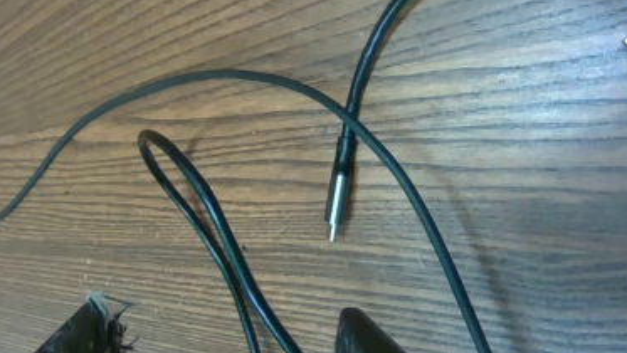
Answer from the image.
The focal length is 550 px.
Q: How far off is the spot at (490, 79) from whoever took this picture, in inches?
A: Somewhere near 8.0 in.
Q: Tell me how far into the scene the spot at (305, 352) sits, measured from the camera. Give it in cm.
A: It's about 25.6 cm away.
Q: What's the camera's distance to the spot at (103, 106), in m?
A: Maybe 0.304 m.
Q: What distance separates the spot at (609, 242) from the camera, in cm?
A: Its depth is about 19.5 cm.
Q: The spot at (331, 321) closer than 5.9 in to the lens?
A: No.
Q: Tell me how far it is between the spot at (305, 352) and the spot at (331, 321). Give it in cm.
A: Around 2.2 cm.
